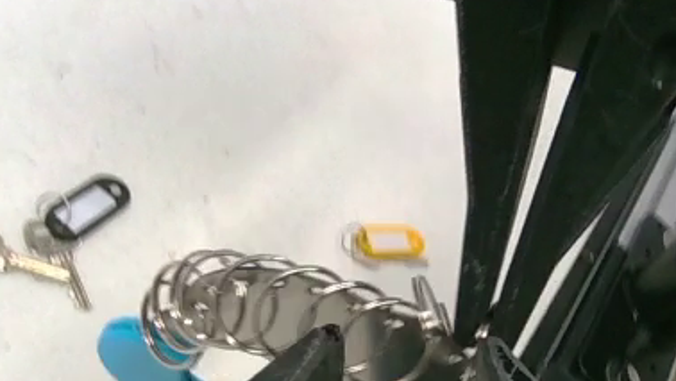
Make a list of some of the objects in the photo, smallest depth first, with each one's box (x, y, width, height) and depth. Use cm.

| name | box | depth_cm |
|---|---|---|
| metal key | [23, 218, 68, 93] | 34.2 |
| black key tag | [43, 175, 88, 68] | 35.9 |
| yellow key tag | [347, 224, 79, 39] | 44.7 |

